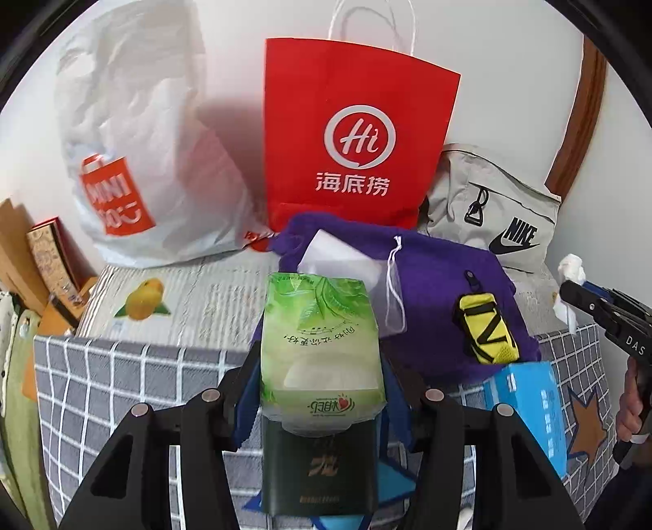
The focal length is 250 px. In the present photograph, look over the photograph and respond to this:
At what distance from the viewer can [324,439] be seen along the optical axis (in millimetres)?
144

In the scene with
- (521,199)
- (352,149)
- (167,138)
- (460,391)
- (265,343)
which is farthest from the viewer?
(521,199)

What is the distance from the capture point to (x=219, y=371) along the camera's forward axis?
20.8 cm

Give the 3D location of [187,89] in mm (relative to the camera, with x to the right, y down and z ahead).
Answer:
(-118, -171, 147)

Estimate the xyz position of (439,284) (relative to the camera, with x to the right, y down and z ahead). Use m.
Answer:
(0.168, 0.002, 0.328)

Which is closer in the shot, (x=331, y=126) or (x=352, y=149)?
(x=331, y=126)

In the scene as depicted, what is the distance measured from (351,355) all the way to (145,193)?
9.10 inches

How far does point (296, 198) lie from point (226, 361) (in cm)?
22.3

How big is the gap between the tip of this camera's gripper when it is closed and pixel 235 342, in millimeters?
150

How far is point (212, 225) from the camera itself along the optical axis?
0.893ft

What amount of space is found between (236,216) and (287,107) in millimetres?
150

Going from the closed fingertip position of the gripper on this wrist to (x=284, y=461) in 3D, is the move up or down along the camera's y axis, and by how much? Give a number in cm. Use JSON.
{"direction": "down", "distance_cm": 8.1}

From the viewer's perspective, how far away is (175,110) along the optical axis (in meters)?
0.15

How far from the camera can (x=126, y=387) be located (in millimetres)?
179

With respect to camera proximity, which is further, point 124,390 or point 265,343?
point 124,390

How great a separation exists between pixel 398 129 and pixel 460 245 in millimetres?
202

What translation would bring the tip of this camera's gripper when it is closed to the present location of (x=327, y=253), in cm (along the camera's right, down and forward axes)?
(0.5, -6.4, 11.8)

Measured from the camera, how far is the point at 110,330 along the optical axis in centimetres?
22.3

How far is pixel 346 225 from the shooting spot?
338 mm

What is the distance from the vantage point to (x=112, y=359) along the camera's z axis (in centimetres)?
18.5

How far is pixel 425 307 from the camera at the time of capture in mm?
300

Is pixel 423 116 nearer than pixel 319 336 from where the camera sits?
No

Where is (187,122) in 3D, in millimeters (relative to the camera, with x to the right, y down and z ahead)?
(-124, -148, 170)

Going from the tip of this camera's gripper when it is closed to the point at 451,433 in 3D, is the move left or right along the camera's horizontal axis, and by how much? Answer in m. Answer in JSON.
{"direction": "right", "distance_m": 0.038}

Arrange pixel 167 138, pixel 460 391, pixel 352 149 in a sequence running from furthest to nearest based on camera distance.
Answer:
pixel 352 149 → pixel 460 391 → pixel 167 138

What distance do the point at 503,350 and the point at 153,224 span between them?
42.2cm

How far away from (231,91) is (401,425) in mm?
426
